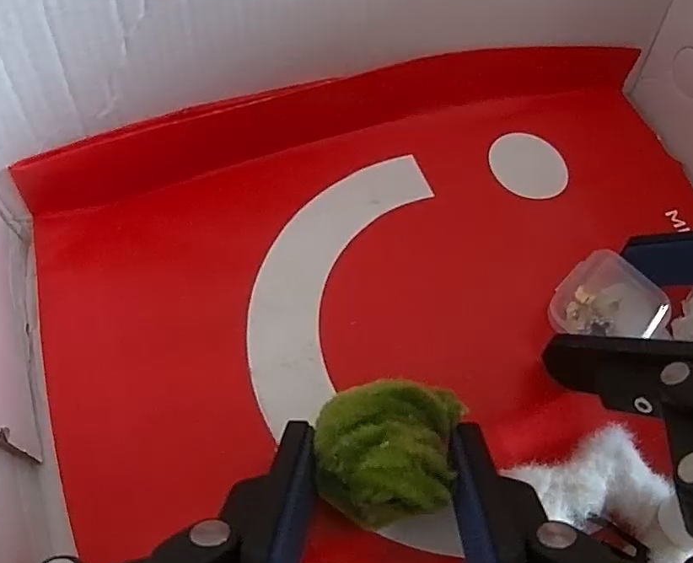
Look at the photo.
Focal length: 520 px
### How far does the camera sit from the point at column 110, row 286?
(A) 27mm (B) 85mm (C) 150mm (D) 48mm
(C)

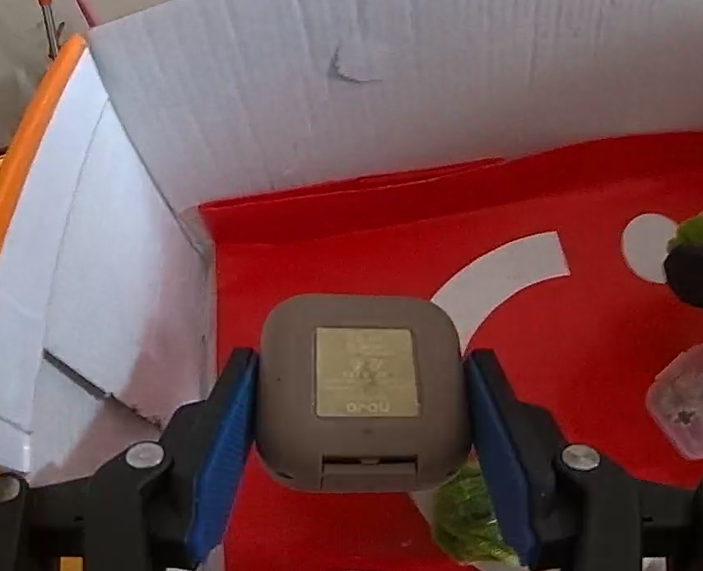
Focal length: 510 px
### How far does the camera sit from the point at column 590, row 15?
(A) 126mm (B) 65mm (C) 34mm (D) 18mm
(A)

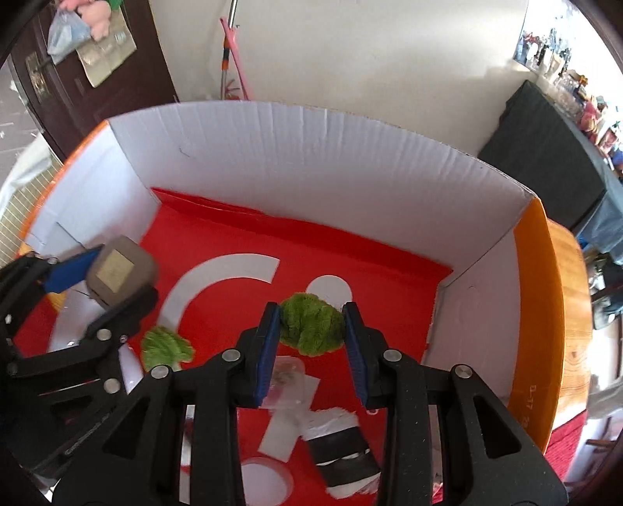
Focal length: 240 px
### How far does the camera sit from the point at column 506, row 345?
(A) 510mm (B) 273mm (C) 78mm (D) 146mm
(C)

